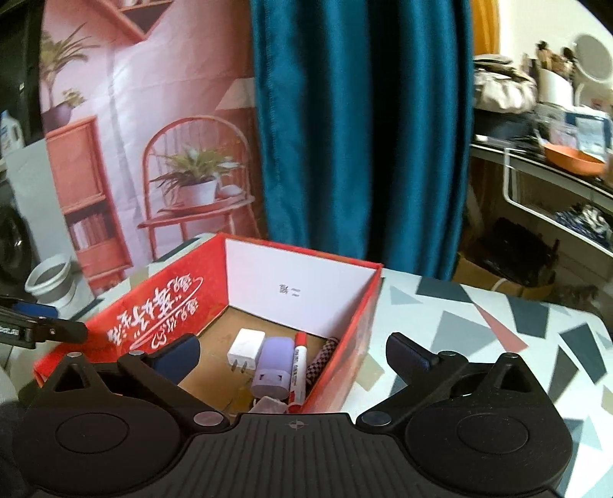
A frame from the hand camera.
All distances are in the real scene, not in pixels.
Q: For the log: distance between the spot at pixel [344, 97] and the spot at pixel [340, 283]? Tell me briefly.
A: Estimated: 321mm.
Q: Under 2000mm from the camera, the spot at pixel [202, 60]? True or false?
A: true
Q: Which one is more distant from the lens: the spot at pixel [509, 270] or the spot at pixel [340, 283]? Answer in a sentence.
A: I'd go with the spot at pixel [509, 270].
Q: Estimate the camera's range to the spot at pixel [148, 139]. Answer in a sentence.
A: It's roughly 851mm from the lens.
Q: Next, the distance between the spot at pixel [323, 84] and the spot at pixel [202, 60]. Answer in a sentence.
A: It's about 714mm.
Q: Give me the difference in range between the spot at pixel [344, 97] and the spot at pixel [339, 361], the first being farther. Tell me briefly.
A: 218mm.
